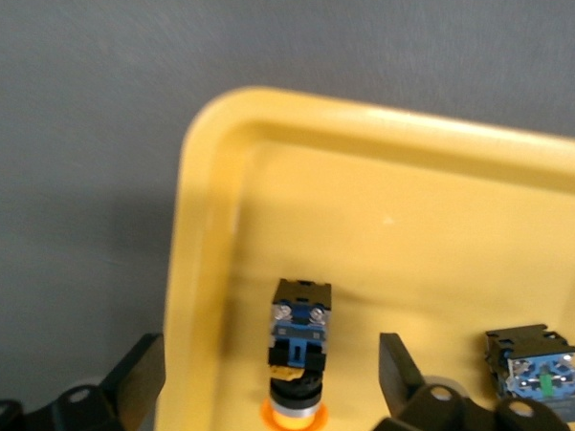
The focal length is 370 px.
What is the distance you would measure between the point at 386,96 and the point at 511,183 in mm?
79

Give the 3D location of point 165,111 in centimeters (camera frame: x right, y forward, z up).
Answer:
(-6.7, 20.4, 5.8)

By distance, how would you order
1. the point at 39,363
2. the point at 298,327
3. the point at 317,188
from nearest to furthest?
the point at 298,327, the point at 317,188, the point at 39,363

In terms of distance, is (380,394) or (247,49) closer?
(247,49)

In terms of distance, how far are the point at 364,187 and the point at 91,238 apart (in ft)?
0.54

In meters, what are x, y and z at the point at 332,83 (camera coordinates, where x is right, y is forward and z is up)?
(0.023, 0.192, 0.069)

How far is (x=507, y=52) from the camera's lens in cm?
18.1

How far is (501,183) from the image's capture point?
7.51 inches

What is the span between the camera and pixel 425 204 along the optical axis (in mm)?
197

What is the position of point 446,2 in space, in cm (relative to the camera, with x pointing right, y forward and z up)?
(7.8, 18.0, 10.5)

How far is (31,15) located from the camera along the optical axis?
0.20 m

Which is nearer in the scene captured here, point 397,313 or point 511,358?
point 511,358

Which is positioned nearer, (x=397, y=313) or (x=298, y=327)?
(x=298, y=327)

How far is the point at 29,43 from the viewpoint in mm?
205

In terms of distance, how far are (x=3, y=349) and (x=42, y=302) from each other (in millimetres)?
48

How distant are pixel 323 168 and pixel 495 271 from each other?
10.9 cm

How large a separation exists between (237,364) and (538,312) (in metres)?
0.17

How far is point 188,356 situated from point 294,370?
5.9cm

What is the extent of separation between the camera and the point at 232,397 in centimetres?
23.1

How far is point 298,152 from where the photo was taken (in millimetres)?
198

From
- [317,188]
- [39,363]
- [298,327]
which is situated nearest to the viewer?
[298,327]

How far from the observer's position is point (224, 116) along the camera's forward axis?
0.17 meters

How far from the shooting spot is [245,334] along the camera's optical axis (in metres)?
0.22
